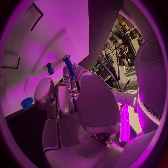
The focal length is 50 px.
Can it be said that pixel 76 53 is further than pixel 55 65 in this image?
Yes

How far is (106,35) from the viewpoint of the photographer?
0.153 m

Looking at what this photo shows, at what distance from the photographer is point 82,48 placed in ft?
0.481

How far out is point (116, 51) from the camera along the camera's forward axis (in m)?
0.477

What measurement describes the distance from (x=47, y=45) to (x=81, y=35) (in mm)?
83

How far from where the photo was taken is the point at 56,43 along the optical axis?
65mm

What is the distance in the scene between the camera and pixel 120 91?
377 mm

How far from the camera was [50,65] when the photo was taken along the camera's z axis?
0.303 feet

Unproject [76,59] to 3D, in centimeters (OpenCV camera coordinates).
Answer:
(-3.1, -7.9, 17.7)

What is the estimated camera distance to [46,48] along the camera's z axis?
0.060m

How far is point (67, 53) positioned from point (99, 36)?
131mm

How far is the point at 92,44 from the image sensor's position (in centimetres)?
16.4

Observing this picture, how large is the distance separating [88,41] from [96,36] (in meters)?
0.031

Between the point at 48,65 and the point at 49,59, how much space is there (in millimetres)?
14

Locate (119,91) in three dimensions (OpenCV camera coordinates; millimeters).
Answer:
(351, 57, 394)

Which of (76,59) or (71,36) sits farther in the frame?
(76,59)

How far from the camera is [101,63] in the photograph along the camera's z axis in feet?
1.819

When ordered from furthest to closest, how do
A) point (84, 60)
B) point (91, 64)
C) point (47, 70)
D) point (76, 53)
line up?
point (91, 64), point (84, 60), point (76, 53), point (47, 70)

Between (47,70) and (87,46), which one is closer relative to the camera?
(47,70)

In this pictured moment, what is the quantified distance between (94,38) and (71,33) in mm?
100

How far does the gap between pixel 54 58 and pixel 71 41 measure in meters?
0.050

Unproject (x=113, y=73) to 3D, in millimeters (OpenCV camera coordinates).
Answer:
(425, -124, 596)

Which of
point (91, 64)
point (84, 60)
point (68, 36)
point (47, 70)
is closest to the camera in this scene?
point (68, 36)
